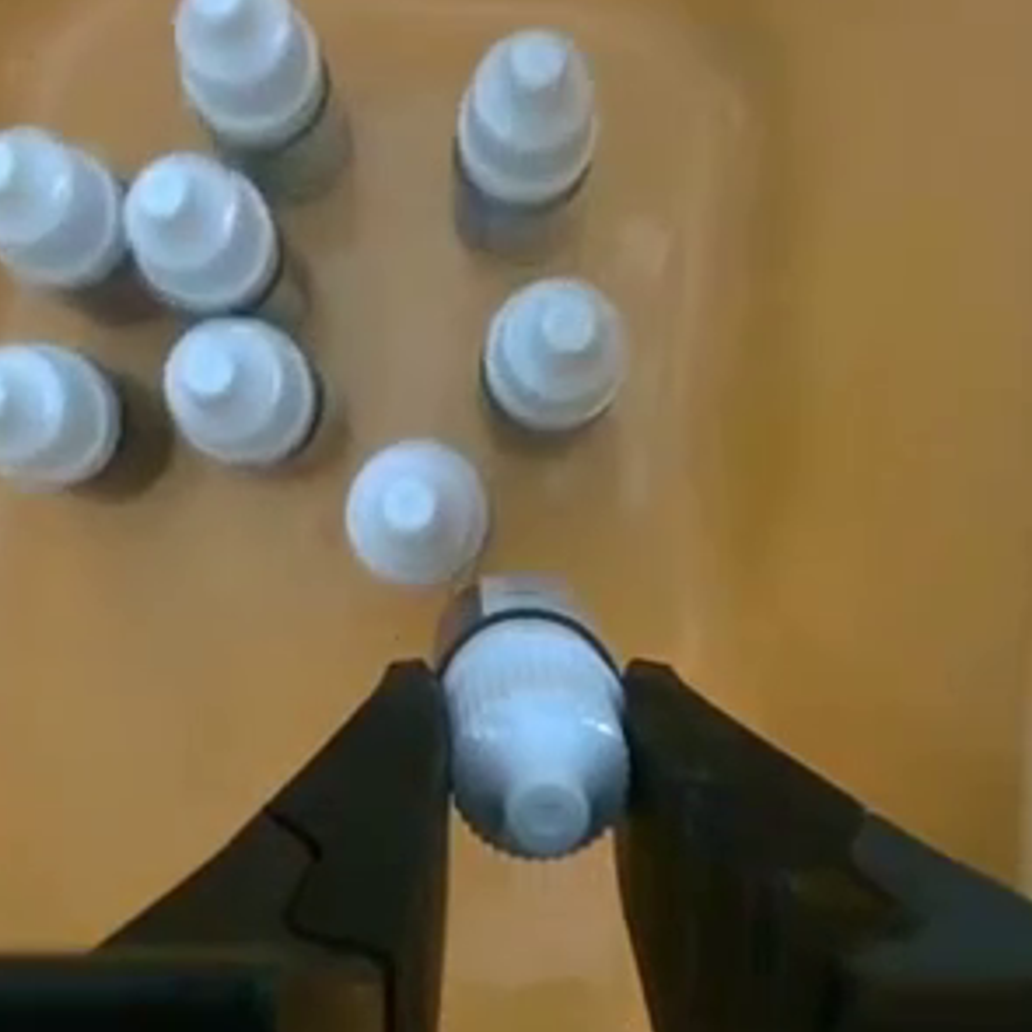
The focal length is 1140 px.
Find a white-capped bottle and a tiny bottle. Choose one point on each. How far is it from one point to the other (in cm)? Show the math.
White-capped bottle: at (246, 47), depth ≈ 13.0 cm
Tiny bottle: at (526, 127), depth ≈ 13.4 cm
Difference in the image plane ≈ 3.3 cm
Depth difference = 13.4 - 13.0 = 0.4 cm
Straight-line distance = sqrt(difference in the image plane^2 + depth difference^2) = sqrt(3.3^2 + 0.4^2) = 3.3 cm
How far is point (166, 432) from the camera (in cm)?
17.1
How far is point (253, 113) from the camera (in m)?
0.139
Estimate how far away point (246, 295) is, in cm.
14.5
